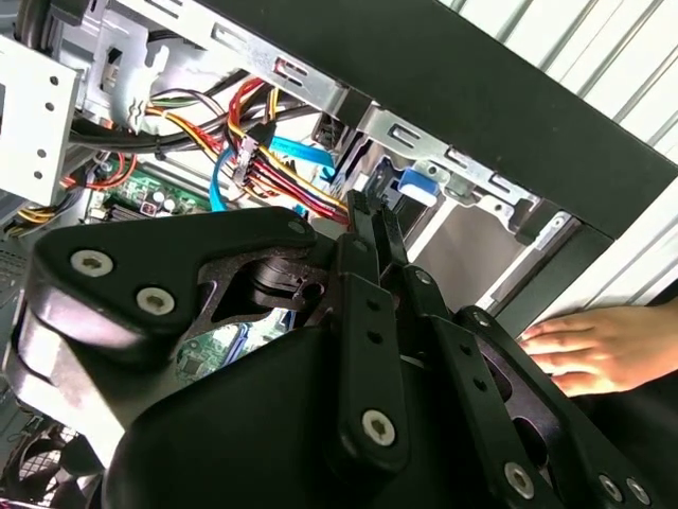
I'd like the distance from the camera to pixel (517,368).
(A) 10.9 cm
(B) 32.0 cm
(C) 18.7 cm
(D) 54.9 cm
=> (A) 10.9 cm
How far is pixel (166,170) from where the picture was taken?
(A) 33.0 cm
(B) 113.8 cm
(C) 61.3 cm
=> (A) 33.0 cm
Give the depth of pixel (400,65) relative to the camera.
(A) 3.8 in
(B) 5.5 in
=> (B) 5.5 in
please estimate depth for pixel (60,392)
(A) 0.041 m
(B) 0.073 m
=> (B) 0.073 m
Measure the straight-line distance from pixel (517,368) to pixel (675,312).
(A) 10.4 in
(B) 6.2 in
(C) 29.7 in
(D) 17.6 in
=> (D) 17.6 in
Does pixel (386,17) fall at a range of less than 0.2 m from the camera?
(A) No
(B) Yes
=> (B) Yes
